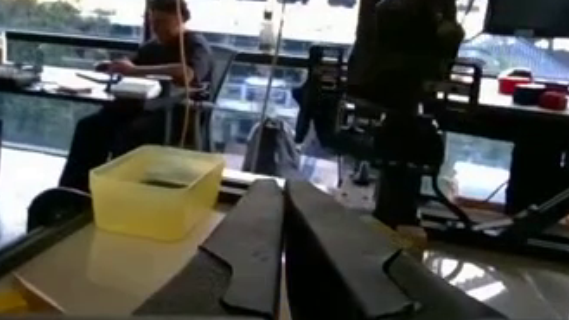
Work out how far the spot at (147, 0) is from the camera's viewpoint.
a: 307 cm
b: 562 cm
c: 91 cm
d: 167 cm
a
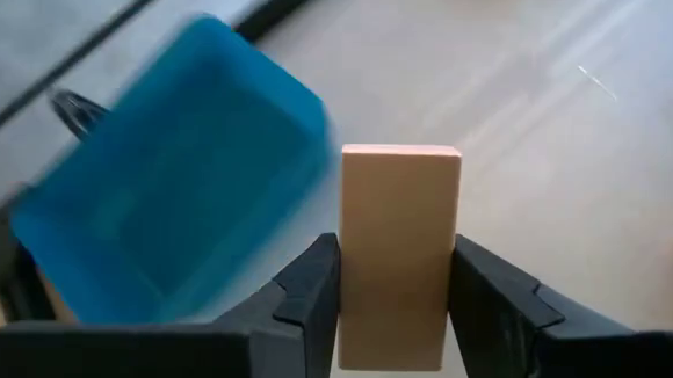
Work out how far the spot at (366, 106) is from the camera's viewpoint.
a: 28 cm
b: 46 cm
c: 74 cm
a
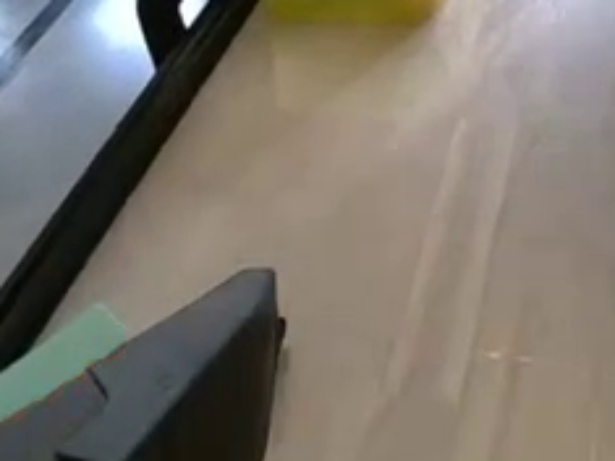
Work out how far the spot at (383, 244) is from the camera's viewpoint.
a: 72 cm
b: 21 cm
c: 39 cm
c
